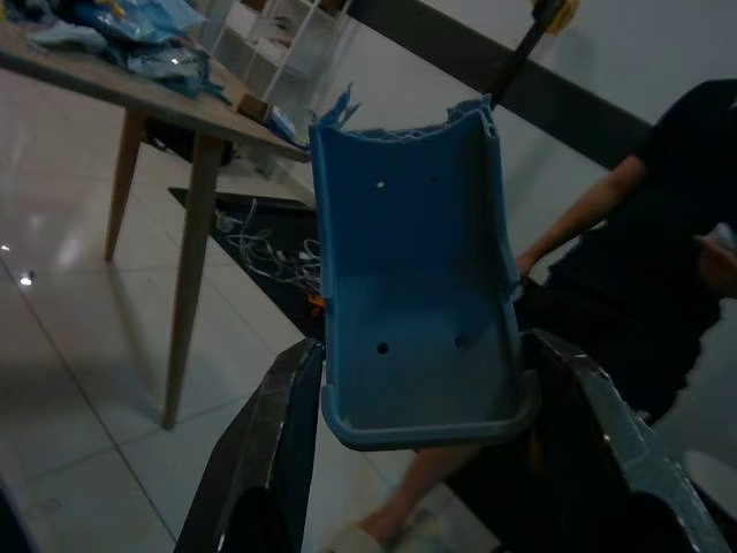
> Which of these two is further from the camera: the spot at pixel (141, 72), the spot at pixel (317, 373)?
spot at pixel (141, 72)
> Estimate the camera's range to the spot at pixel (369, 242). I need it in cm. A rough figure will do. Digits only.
13
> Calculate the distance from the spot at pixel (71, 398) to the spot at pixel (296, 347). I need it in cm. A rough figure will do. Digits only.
124
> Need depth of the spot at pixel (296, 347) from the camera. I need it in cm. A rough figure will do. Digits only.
10
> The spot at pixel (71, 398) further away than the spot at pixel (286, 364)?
Yes.
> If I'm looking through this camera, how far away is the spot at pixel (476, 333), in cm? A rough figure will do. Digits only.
11
